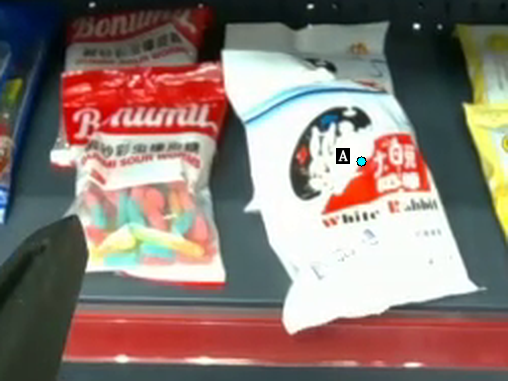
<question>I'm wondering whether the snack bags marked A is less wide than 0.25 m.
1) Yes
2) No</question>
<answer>1</answer>
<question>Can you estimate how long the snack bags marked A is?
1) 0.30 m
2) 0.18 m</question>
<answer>2</answer>
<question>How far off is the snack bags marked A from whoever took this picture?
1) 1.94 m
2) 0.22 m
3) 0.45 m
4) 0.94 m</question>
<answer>3</answer>
